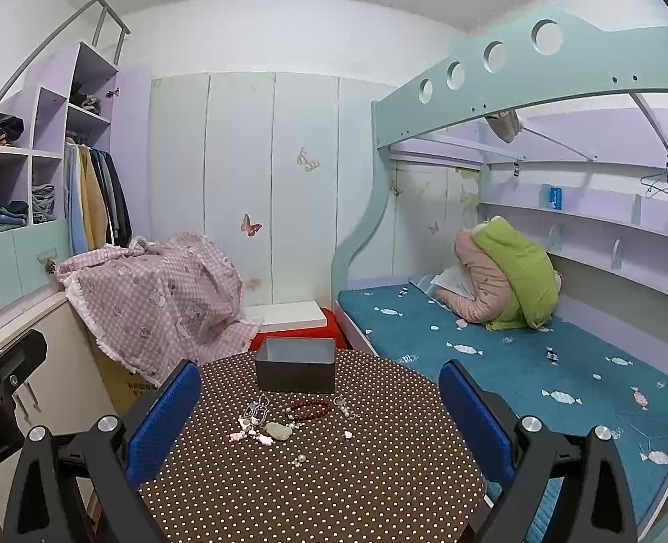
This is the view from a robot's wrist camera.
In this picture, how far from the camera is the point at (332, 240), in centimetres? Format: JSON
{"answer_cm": 182.6}
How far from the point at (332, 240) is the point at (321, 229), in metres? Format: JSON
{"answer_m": 0.099}
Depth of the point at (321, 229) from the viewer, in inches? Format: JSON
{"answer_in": 70.5}
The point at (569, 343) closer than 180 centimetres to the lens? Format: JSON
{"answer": true}
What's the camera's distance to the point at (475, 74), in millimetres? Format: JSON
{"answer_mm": 779}
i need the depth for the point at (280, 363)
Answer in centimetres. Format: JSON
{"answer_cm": 48.9}
